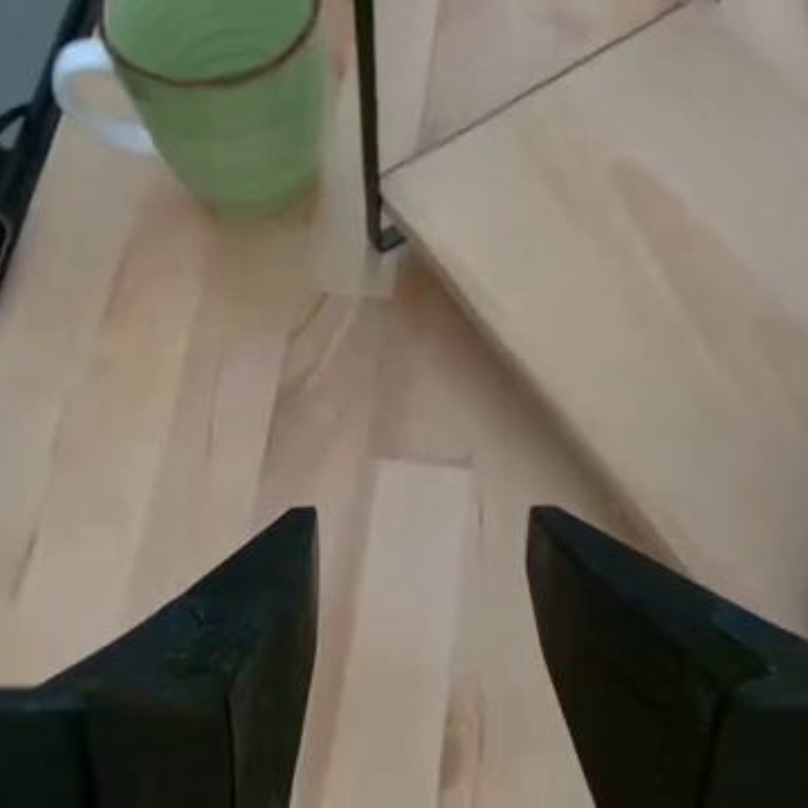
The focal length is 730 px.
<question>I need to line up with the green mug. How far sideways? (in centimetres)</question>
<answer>The off-center distance of the green mug from the gripper centerline is 6.3 centimeters left.</answer>
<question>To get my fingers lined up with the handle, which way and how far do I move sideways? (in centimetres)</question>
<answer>Centering the tool tip on the handle calls for a sideways translation of 12.7 centimeters left.</answer>
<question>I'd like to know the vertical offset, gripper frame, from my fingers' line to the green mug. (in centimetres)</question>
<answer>The gripper's vertical error to the green mug, expressed in its own frame, is 4.8 centimeters up.</answer>
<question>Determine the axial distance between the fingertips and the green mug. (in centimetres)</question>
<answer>In the gripper's forward direction, the gap from the tips to the green mug measures 23.3 centimeters.</answer>
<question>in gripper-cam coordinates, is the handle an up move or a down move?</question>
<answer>Judging by the wrist camera, the tool tip reaches alignment with the handle by moving up.</answer>
